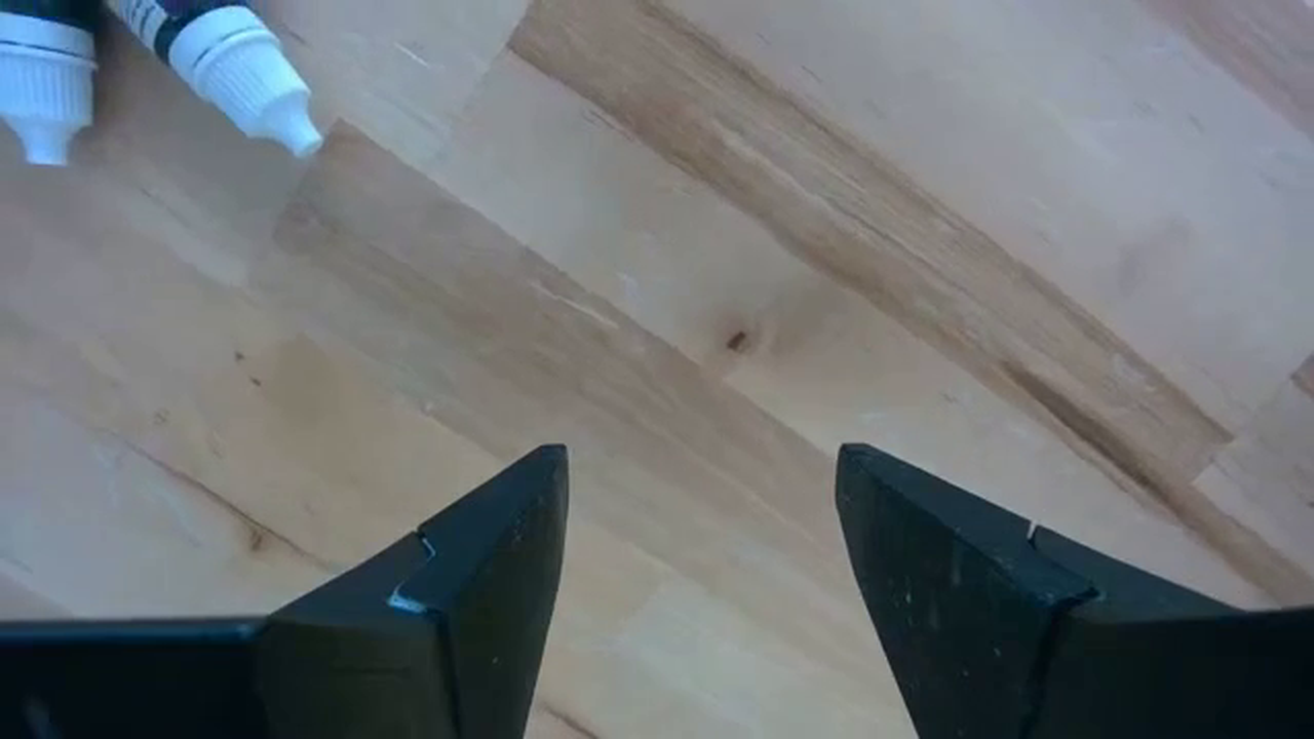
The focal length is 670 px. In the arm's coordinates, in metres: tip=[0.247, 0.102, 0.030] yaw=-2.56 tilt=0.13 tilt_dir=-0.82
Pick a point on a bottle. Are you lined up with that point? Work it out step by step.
Bottle: pixel (52, 72)
Going straight down, the gripper lands at: (706, 407)
Error right in the image ≈ -0.119 m
Error up in the image ≈ 0.066 m
Image right, in the arm's axes = (cos(yaw), sin(yaw)) = (cos(-2.56), sin(-2.56)) = (-0.836, -0.549)
Image up, in the arm's axes = (-sin(yaw), cos(yaw)) = (0.549, -0.836)
Move = error right * image right + error up * image up = -0.119 * (-0.836, -0.549) + 0.066 * (0.549, -0.836) = (0.136, 0.010) m
Goal = tip + move = (0.247, 0.102) + (0.136, 0.010) = (0.383, 0.112) m
Length of the move = sqrt(0.136^2 + 0.010^2) = 0.136 m
Lined up (within 0.02 m)? 0.136 >= 0.02, so no
